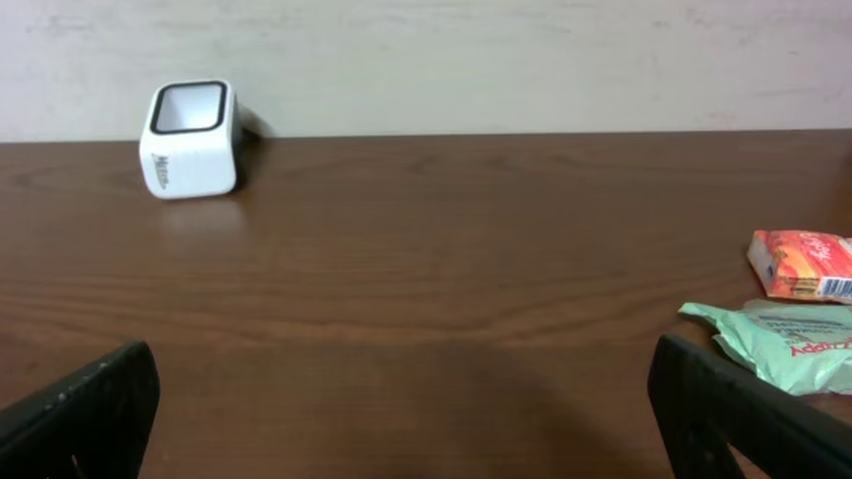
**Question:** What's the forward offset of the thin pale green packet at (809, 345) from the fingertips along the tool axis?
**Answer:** 16.2 centimetres

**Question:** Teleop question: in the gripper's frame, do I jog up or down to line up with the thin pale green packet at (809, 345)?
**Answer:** Down

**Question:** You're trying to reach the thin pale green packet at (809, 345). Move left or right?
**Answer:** Right

